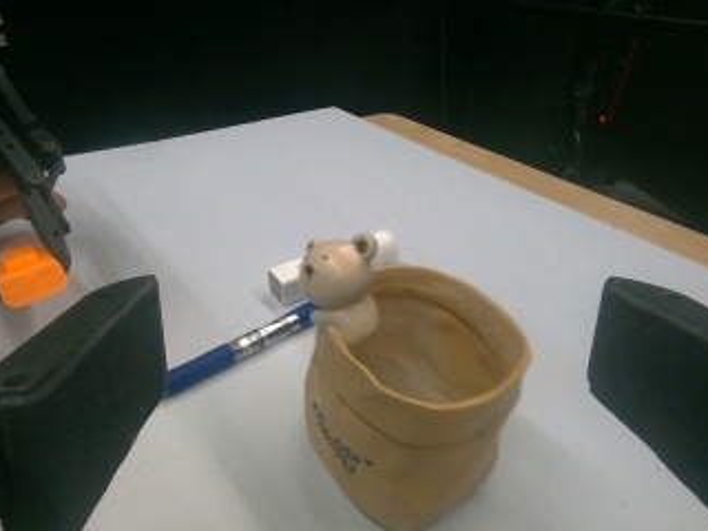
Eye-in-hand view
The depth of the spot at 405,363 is 0.235 m.
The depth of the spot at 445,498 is 0.177 m.
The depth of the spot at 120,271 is 0.320 m.
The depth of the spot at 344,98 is 1.351 m.
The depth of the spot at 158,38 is 0.956 m.
